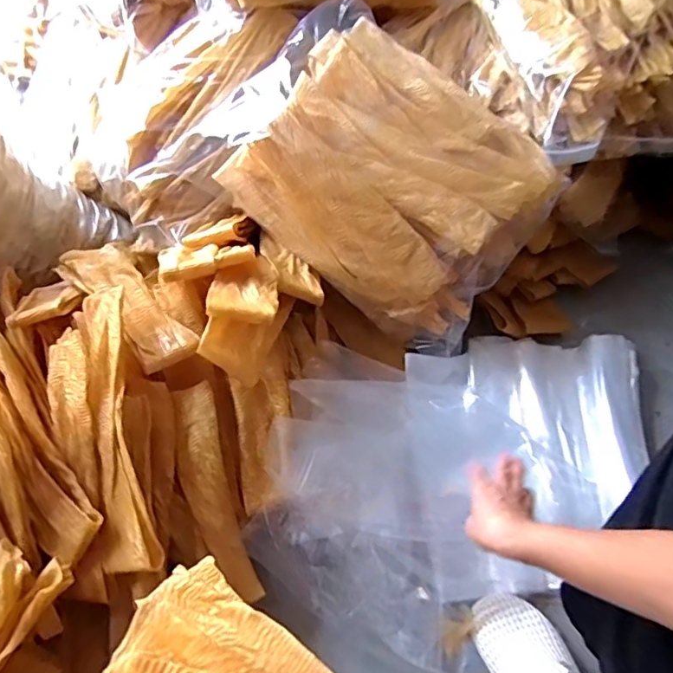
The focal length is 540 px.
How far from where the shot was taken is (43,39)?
1.108m

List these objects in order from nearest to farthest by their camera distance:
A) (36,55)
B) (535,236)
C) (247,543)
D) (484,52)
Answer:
(247,543)
(535,236)
(484,52)
(36,55)

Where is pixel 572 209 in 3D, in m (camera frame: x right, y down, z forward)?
(0.364, -0.196, 0.842)

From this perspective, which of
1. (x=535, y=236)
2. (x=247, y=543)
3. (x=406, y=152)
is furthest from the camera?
(x=535, y=236)

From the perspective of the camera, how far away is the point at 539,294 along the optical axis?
2.853 feet

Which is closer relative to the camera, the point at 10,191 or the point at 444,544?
the point at 444,544

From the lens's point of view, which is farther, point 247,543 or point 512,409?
point 512,409

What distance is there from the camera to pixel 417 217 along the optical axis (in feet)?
2.367

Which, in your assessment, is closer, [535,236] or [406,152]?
[406,152]

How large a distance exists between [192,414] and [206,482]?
0.080 metres

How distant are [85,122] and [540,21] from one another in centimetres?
77.9

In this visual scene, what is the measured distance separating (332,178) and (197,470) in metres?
0.403

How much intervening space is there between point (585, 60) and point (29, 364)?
82.0 centimetres

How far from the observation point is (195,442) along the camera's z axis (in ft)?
2.083

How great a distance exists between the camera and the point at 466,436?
745 millimetres

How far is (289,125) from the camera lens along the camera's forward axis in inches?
28.09

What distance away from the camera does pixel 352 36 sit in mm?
774

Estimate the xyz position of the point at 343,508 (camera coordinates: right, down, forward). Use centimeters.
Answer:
(0.8, 21.5, 68.1)

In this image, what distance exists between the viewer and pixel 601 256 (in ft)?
2.950

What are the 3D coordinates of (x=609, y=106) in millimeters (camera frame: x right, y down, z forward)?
(369, -312, 740)

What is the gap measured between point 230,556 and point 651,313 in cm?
74.0

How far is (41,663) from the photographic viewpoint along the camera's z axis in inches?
23.02

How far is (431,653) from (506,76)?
816 mm
